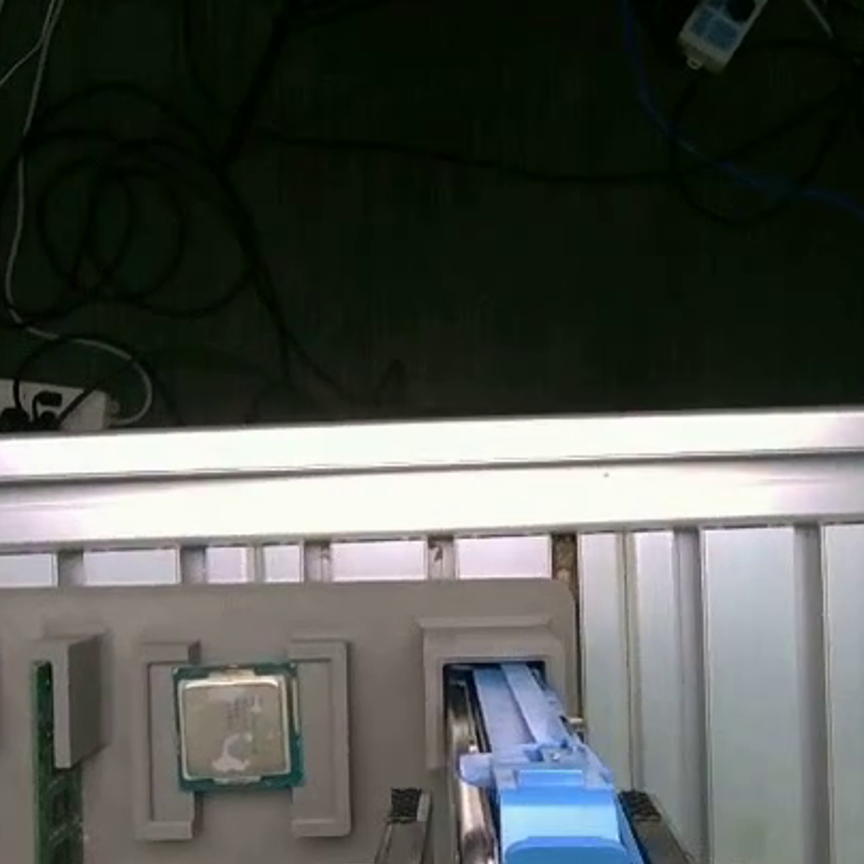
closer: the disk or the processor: disk
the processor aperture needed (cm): 3.7
